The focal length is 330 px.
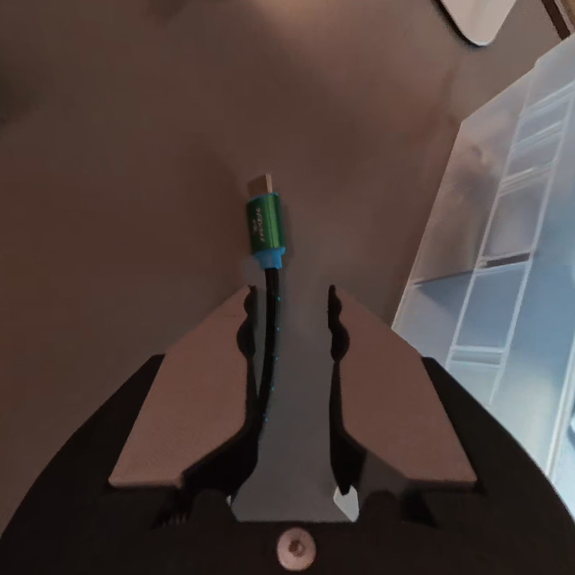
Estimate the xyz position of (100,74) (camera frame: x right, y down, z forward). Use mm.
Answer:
(-77, -86, 149)

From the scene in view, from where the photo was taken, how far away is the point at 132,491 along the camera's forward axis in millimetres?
59

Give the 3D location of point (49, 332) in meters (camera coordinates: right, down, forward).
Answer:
(-0.091, 0.018, 0.128)

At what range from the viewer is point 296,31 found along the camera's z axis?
19.5 cm

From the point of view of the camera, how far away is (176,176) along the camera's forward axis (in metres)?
0.16

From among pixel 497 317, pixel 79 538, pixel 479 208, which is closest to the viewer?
pixel 79 538

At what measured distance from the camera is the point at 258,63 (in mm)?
183

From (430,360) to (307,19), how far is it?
20.1cm

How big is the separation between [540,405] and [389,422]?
67 millimetres

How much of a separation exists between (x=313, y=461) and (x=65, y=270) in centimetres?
14.5

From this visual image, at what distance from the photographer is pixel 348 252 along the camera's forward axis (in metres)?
0.20

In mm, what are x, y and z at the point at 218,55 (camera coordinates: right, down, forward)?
(-33, -110, 174)

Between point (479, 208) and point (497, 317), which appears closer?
point (497, 317)

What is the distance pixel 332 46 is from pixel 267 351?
0.583ft

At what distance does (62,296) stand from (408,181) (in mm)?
201

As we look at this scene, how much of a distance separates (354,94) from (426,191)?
0.07 metres

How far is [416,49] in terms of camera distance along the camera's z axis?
9.31 inches

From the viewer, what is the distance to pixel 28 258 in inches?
5.09

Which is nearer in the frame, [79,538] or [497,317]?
[79,538]

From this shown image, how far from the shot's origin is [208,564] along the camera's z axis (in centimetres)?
4.4

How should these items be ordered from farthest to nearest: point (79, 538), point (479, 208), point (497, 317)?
point (479, 208) → point (497, 317) → point (79, 538)

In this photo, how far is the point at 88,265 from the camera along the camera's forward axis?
0.14m
